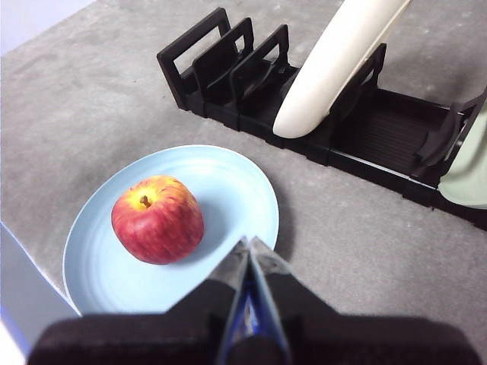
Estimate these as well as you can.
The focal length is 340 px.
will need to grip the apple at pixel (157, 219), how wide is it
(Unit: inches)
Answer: 2.7 in
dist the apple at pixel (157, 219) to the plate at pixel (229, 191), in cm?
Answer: 10.1 cm
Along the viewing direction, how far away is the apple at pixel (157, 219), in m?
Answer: 0.263 m
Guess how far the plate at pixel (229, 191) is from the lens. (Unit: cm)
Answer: 34.8 cm
